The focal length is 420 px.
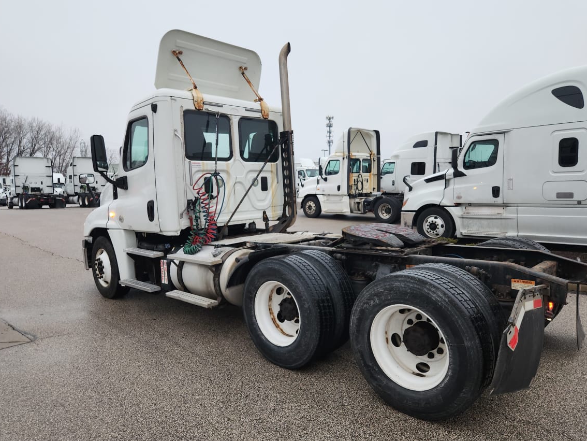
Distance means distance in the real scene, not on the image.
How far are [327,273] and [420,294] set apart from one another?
100 centimetres

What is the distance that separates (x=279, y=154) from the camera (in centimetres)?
591

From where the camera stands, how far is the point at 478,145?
28.8 feet

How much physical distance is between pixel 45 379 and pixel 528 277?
12.7ft

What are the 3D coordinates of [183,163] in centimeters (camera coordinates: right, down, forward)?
(-126, -65, 484)

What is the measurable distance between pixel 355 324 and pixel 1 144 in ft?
248

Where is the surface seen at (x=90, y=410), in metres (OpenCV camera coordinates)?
(-1.45, 1.35, 3.00)

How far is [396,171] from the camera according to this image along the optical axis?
16.3 metres

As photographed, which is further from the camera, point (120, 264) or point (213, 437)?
point (120, 264)

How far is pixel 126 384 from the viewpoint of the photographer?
11.1 feet

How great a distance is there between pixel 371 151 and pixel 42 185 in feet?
81.6

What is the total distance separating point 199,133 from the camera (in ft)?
16.5

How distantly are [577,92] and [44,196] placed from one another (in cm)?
3154

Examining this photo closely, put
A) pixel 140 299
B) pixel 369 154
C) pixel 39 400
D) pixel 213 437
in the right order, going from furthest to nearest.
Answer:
pixel 369 154 → pixel 140 299 → pixel 39 400 → pixel 213 437

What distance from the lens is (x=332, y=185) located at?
17.1m

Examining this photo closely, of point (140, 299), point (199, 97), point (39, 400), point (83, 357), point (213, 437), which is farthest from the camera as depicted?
point (140, 299)

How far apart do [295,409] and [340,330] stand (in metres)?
0.76

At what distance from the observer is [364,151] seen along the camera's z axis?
1697cm

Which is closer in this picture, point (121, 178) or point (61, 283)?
point (121, 178)

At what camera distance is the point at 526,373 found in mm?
2553

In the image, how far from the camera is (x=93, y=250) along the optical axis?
6116mm

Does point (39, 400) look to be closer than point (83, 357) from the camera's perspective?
Yes

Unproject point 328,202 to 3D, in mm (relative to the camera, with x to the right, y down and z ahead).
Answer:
(1472, -729, 17438)
